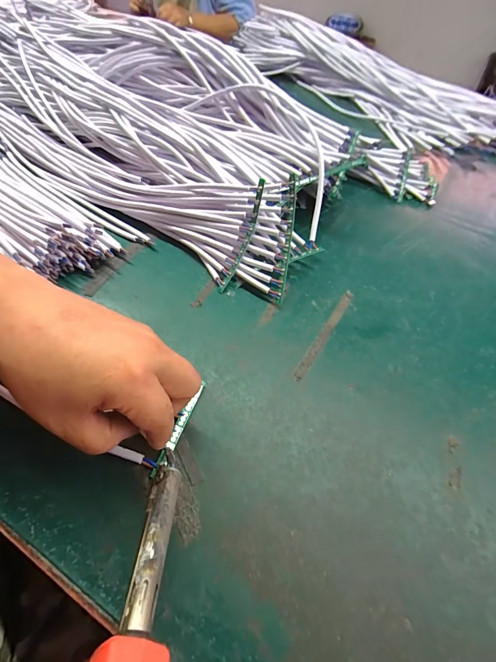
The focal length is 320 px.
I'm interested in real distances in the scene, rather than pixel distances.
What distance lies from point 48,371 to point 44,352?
10 mm

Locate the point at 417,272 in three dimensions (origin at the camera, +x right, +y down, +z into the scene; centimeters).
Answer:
(21.0, -7.2, 39.7)

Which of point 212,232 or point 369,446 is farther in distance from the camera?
point 212,232

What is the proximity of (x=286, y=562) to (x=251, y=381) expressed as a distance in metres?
0.129

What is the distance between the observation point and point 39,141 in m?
0.471

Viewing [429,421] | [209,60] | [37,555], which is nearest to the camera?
[37,555]

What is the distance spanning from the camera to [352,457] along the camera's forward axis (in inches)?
9.71

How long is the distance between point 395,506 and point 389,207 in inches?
16.67

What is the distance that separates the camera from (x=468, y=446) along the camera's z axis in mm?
258

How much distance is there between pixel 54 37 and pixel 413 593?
85.8 centimetres

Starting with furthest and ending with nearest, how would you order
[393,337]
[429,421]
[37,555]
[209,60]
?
[209,60]
[393,337]
[429,421]
[37,555]

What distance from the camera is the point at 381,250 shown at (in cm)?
41.7

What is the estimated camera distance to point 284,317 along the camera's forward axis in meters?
0.328

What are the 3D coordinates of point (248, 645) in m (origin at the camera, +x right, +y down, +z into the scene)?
(0.000, 0.173, 0.176)

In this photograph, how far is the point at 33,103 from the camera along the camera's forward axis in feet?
1.616

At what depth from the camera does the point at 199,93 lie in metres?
0.459

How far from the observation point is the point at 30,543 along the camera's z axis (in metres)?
0.196

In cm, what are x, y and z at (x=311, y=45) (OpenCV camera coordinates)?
(16.0, -72.7, 81.8)

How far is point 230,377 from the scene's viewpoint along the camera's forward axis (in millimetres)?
280

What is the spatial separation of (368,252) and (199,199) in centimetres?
22.0

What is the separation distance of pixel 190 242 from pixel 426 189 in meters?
0.398

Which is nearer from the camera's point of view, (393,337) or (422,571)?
(422,571)

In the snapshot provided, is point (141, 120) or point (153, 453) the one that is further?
point (141, 120)
